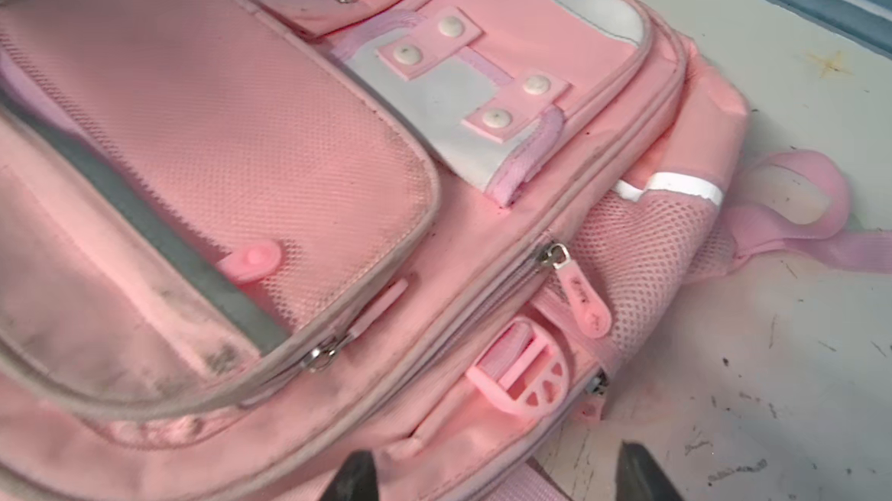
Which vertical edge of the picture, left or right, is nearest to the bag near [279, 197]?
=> left
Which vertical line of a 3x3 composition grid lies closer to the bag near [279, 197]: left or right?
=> left
